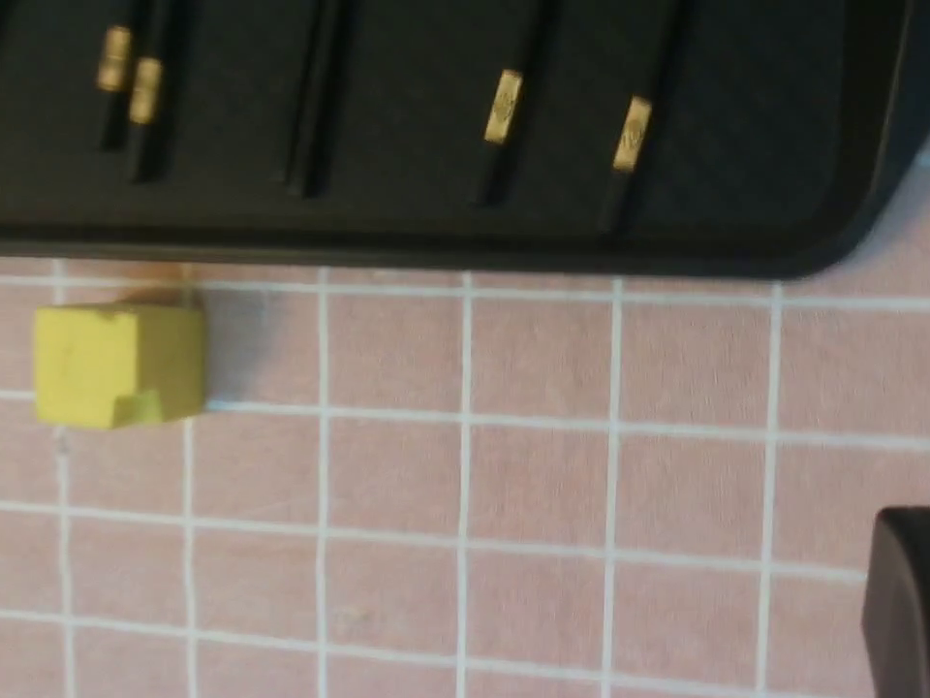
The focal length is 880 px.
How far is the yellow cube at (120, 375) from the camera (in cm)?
28.2
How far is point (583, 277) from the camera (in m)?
0.288
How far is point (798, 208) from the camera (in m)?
0.271
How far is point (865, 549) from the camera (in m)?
0.282
